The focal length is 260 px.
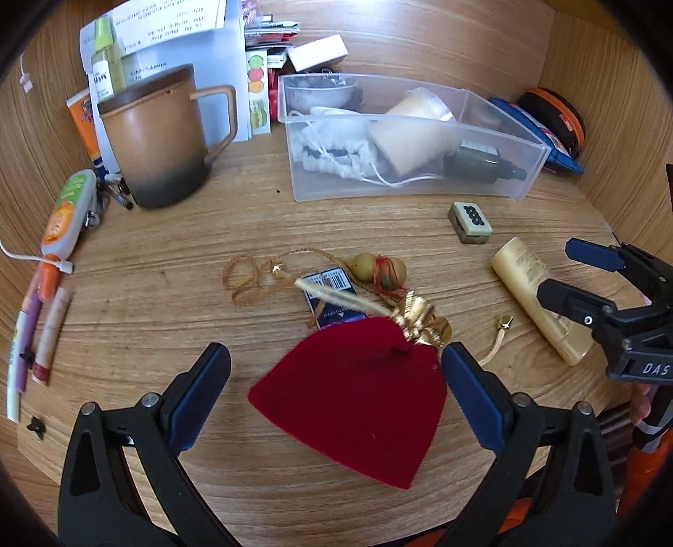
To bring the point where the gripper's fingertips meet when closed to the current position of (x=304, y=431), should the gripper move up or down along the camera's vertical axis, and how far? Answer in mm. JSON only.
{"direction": "down", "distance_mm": 37}

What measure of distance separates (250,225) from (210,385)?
126 millimetres

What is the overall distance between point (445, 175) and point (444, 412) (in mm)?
185

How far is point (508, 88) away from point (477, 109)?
234 mm

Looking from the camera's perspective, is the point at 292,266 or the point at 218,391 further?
the point at 292,266

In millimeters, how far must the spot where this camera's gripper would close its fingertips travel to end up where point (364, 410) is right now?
40

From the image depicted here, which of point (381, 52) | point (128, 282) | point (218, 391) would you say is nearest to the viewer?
point (218, 391)

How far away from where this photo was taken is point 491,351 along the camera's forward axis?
5.21 inches

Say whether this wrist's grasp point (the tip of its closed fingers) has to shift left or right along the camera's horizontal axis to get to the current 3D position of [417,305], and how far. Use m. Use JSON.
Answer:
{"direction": "right", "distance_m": 0.040}

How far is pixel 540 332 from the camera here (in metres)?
0.14

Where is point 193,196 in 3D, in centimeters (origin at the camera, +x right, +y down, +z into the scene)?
(-12.9, -6.8, 20.2)

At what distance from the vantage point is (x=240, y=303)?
0.14m

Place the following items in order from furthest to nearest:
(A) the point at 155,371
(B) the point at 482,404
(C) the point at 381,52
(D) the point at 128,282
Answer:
(C) the point at 381,52 > (D) the point at 128,282 > (A) the point at 155,371 > (B) the point at 482,404

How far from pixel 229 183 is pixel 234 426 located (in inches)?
7.85

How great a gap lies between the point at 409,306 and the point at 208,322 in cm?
11.1

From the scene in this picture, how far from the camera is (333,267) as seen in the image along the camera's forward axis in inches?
6.47

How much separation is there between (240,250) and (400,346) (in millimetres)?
120

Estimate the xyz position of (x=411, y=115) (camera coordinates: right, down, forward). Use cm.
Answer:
(5.8, -12.3, 16.9)

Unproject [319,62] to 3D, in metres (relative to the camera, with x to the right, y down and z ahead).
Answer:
(-0.022, -0.265, 0.247)

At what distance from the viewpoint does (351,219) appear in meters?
0.19

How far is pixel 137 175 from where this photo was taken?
0.506 feet

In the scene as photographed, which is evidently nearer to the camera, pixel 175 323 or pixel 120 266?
pixel 175 323

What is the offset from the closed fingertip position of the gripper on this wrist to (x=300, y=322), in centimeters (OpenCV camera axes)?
(-2.0, -0.7, 1.0)

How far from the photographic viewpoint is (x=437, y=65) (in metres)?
0.31

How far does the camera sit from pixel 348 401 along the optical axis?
10.7 cm

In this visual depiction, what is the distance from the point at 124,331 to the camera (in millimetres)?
124
